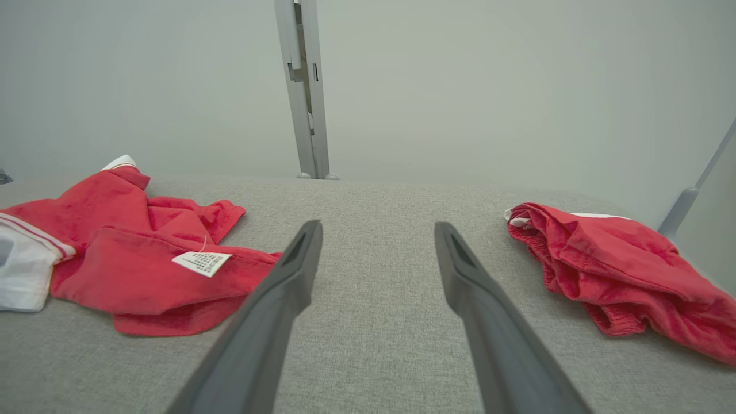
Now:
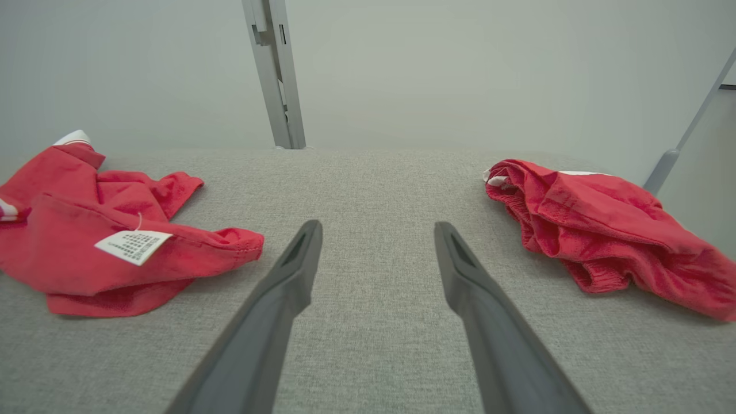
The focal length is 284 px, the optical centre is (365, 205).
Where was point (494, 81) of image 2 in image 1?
[513, 119]
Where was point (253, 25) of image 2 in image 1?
[289, 63]
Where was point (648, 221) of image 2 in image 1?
[664, 268]
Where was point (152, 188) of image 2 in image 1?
[200, 216]
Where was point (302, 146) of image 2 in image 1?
[326, 173]
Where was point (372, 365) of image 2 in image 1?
[406, 395]
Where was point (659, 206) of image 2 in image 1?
[675, 251]
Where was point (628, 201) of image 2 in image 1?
[645, 246]
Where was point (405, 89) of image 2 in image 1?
[426, 124]
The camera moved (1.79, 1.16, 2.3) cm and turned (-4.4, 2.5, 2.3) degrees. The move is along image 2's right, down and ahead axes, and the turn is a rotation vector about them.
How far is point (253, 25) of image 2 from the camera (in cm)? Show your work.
In image 1: (289, 63)
Lens distortion: small
Without the rotation = (289, 63) rotated by (4.4, -2.5, -2.3) degrees = (266, 36)
Parallax in x = 266 - 253 = 13 px
Pixels from centre = 266 - 365 = -99 px
Depth = (focal length · move right - pixels from centre · move ahead) / parallax = (284 · 1.79 - (-99) · 2.3) / 13 = (508.36 - (-227.7)) / 13 = 736.06 / 13 = 56.6 cm
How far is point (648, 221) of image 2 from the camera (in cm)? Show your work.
In image 1: (664, 268)
Lens distortion: too large to triangulate
Depth by eye ≈ 18.9 cm
